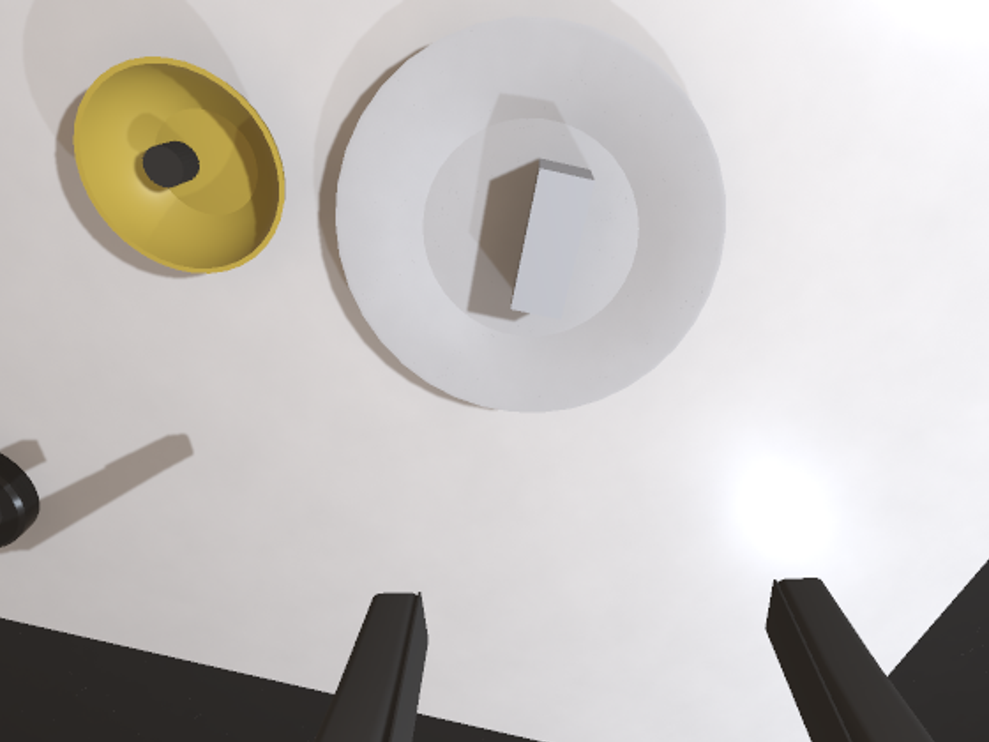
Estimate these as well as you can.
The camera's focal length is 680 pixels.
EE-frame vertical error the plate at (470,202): Up: 0.8 inches.
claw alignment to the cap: Left: 8.5 inches / up: 1.8 inches.
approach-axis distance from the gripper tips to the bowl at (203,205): 12.8 inches.
